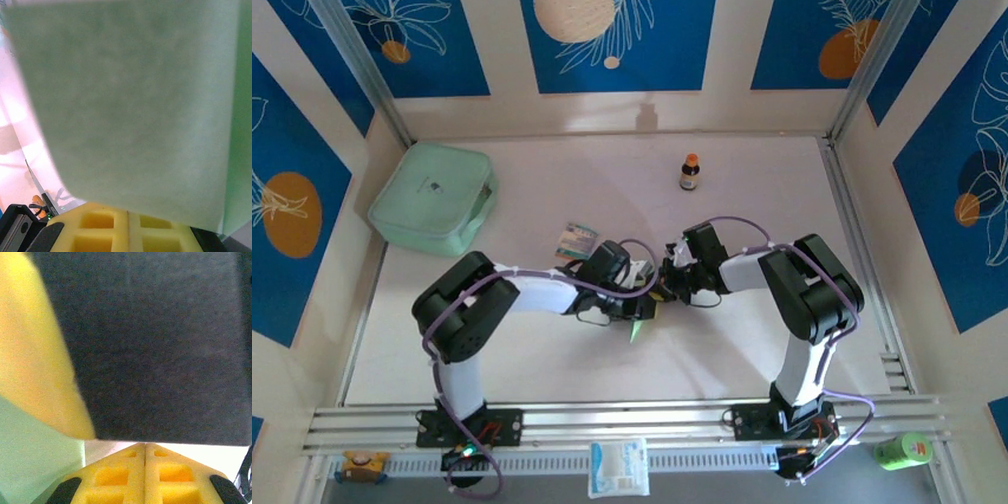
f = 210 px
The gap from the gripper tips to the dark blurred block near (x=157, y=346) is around 7 centimeters.
